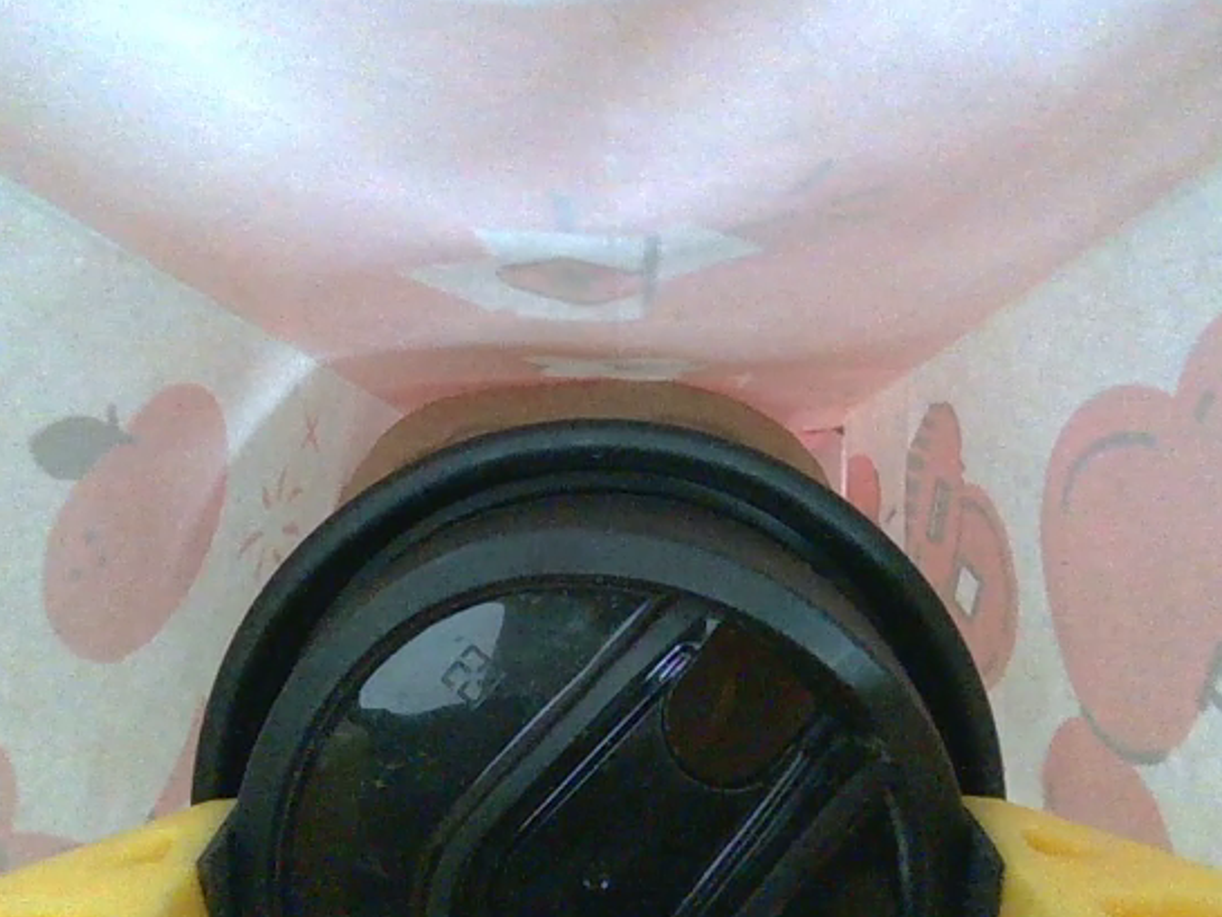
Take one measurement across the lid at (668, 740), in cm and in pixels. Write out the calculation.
Physical size ≈ 8.4 cm
Endpoints: (203, 738), (996, 742)
Apparent size = √((996 - 203)² + (742 - 738)²) = 793 px
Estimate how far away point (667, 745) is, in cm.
8.1
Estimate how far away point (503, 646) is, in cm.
8.1
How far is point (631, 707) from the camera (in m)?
0.081
